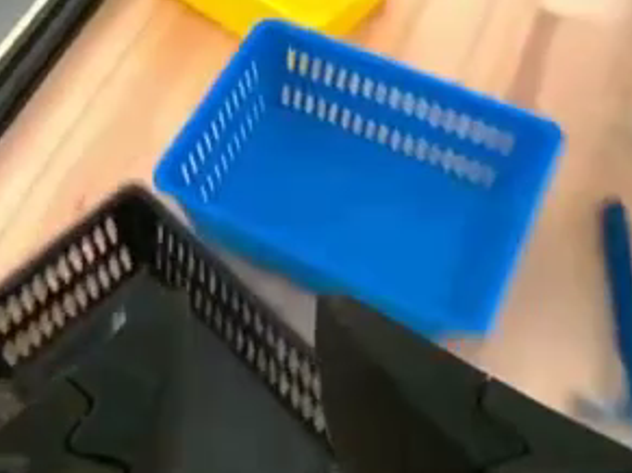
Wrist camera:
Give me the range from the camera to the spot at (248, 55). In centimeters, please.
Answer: 34.2
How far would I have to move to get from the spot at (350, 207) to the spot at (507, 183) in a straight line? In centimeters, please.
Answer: 7.5
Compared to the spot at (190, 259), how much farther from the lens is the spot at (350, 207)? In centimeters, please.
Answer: 6.2
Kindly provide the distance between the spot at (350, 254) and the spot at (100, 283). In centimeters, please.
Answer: 12.3
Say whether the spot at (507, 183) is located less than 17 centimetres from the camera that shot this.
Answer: no
